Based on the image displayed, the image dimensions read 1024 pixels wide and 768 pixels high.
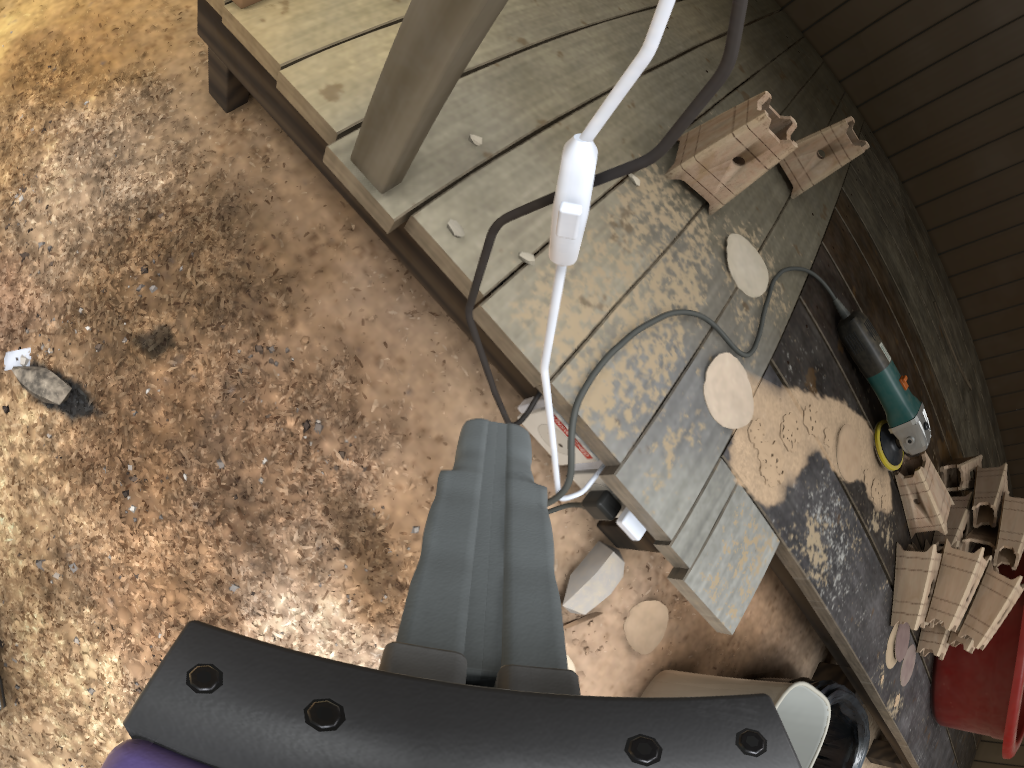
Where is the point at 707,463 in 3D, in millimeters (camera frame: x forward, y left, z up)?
(574, -230, -94)

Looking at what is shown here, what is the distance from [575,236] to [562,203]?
0.02 m

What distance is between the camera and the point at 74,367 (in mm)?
487

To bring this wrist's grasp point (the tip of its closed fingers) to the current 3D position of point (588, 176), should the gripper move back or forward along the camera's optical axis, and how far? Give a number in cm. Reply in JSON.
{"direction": "forward", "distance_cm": 5.2}

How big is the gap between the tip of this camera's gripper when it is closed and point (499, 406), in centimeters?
31.0

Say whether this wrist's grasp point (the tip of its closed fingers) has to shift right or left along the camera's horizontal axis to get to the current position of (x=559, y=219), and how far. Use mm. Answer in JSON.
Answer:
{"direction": "right", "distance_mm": 29}

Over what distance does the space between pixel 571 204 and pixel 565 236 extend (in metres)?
0.02

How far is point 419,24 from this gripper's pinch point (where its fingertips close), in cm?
28.6

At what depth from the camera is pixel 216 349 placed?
1.906ft

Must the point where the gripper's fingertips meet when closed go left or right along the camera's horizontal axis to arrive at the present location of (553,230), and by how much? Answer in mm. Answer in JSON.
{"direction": "right", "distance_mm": 27}

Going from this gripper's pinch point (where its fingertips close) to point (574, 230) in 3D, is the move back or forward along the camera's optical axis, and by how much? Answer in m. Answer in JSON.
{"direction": "forward", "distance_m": 0.074}

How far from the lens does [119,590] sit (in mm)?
464

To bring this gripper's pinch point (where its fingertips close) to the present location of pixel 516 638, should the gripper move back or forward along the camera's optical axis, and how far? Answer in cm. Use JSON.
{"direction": "back", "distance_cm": 9.0}

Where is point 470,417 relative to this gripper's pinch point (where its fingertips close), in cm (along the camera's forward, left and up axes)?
(55.5, 5.2, -2.7)

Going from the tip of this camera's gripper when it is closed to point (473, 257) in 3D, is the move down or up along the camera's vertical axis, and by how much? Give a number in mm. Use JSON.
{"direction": "up", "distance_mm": 141}

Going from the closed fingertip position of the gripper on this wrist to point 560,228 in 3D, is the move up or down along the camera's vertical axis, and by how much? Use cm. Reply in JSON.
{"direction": "up", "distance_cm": 9.5}

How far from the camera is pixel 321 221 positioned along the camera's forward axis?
26.53 inches

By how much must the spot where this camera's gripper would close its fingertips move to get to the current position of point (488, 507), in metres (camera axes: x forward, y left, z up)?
(-0.052, -0.001, -0.008)

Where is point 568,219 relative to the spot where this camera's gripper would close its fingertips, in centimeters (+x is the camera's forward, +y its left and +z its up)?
(6.7, -3.3, 9.7)
